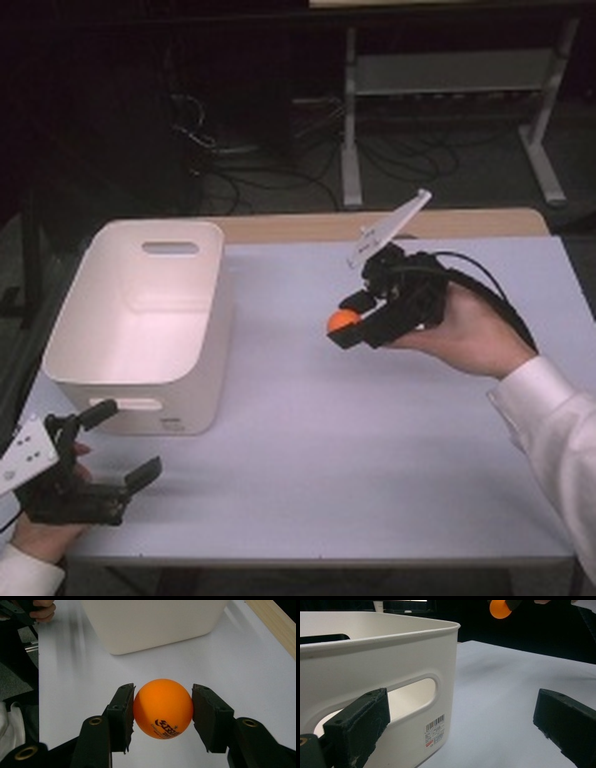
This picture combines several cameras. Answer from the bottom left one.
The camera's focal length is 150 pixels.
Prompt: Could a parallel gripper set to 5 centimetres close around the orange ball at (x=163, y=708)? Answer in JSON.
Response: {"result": true}

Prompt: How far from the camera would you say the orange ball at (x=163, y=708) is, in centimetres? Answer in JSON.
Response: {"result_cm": 8.2}

